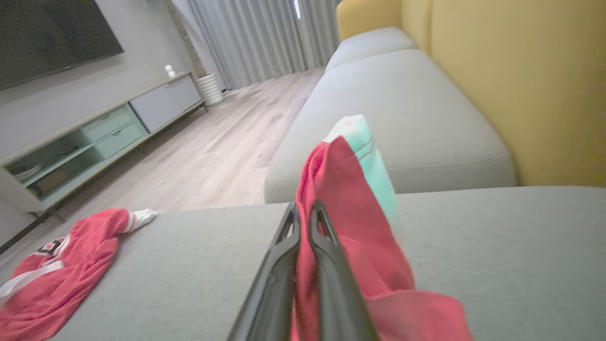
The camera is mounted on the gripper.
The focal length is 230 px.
farther from camera (point (x=122, y=24) vs point (x=326, y=108)) ... point (x=122, y=24)
camera range to point (x=151, y=73) ... 2.6m
point (x=344, y=50) camera range ... 1.7m
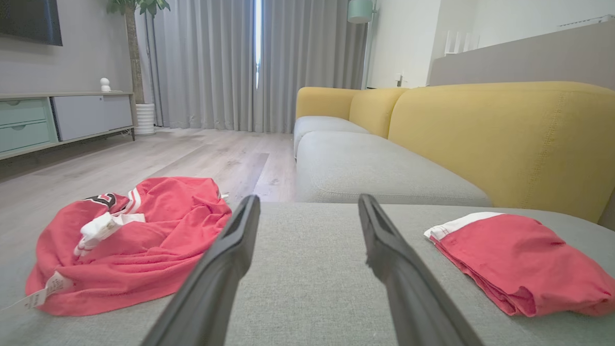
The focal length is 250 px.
farther from camera (point (x=526, y=242) vs point (x=277, y=302)) ... point (x=526, y=242)
camera range to point (x=76, y=11) ... 2.2m
point (x=341, y=296) camera range ... 0.3m
